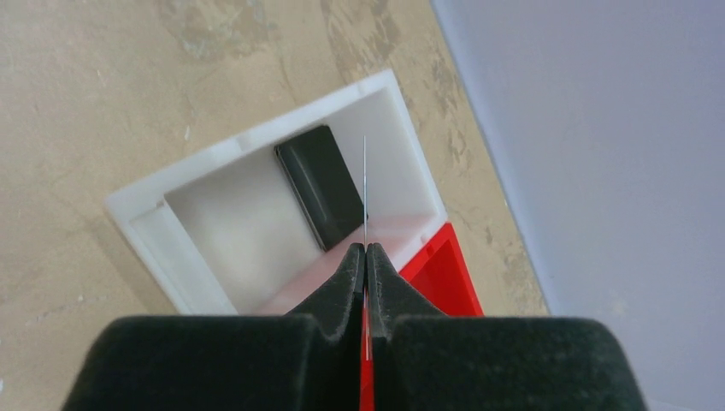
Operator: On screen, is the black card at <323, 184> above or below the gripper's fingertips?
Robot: above
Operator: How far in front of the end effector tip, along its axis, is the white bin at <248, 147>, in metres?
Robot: 0.057 metres
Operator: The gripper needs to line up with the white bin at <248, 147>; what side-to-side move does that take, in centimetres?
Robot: 5.8 centimetres left
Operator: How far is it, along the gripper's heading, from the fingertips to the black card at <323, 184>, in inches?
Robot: 4.7 inches
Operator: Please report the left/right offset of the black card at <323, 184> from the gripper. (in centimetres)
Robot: 3.5 centimetres left
